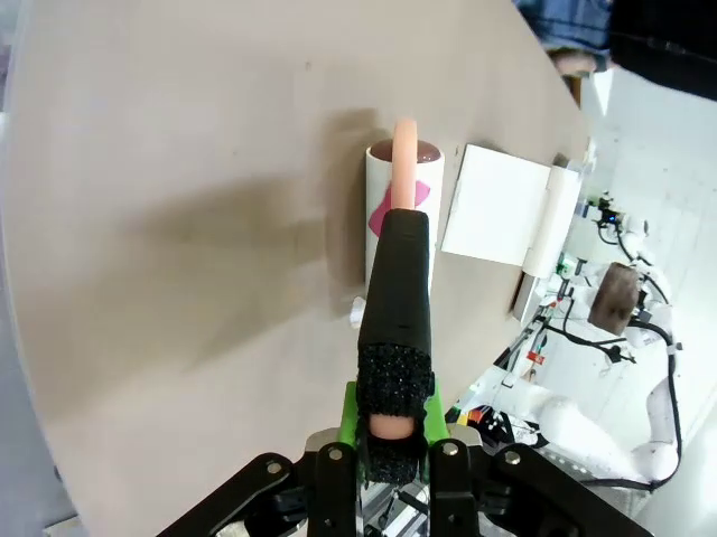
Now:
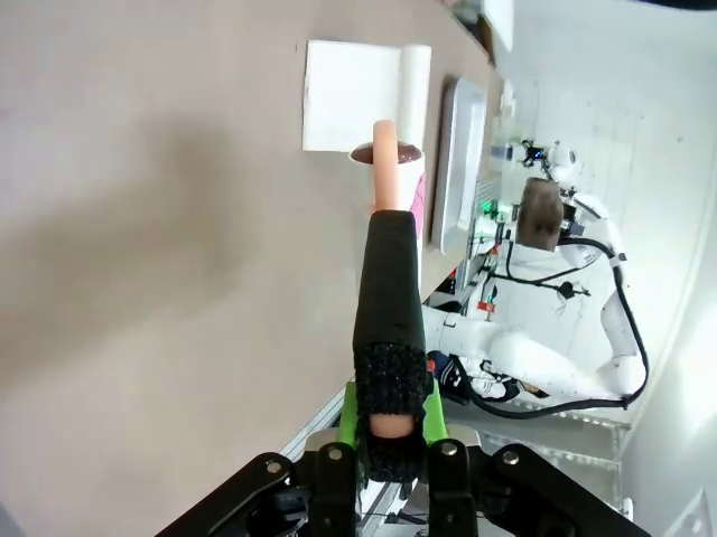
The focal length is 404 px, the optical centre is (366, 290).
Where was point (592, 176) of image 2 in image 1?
[657, 241]
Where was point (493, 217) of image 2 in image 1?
[559, 272]
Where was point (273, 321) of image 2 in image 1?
hidden
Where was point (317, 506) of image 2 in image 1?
on the gripper
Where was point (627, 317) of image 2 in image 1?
[672, 406]
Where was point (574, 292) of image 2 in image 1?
[621, 357]
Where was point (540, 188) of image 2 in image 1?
[622, 275]
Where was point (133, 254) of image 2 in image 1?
[292, 359]
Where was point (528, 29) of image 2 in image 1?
[617, 84]
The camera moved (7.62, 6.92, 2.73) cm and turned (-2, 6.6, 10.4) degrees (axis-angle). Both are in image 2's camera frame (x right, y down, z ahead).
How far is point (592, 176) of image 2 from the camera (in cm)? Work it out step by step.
In image 1: (657, 241)
Lens distortion: too large to triangulate
Estimated depth ~ 318.8 cm
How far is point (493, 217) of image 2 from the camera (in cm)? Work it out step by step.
In image 1: (559, 272)
Lens distortion: too large to triangulate
Estimated depth ~ 228.2 cm
